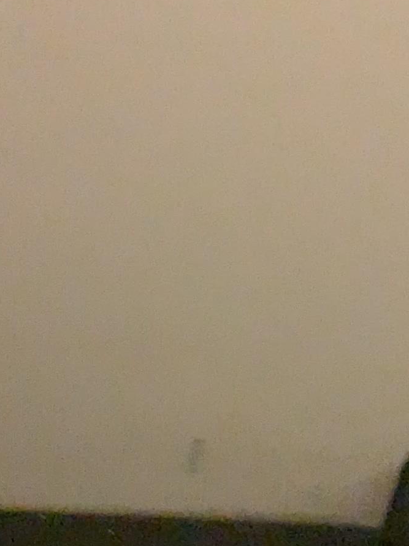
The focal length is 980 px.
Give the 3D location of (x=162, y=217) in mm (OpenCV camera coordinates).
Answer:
(-42, -54, 979)

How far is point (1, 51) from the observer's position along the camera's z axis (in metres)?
0.85

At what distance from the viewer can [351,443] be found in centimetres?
124

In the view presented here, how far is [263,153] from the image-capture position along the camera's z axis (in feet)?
3.02

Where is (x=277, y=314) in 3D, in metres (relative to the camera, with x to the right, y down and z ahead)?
(0.08, 0.05, 1.07)

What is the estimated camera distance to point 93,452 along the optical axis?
1.26m

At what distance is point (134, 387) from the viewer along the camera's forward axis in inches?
45.8

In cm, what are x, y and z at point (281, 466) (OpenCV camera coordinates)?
(10, 26, 127)

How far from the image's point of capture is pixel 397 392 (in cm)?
117

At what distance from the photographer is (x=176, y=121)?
35.3 inches

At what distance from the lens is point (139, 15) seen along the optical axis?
0.82 meters

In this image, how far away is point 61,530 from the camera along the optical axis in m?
1.32

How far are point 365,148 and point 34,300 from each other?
0.39m
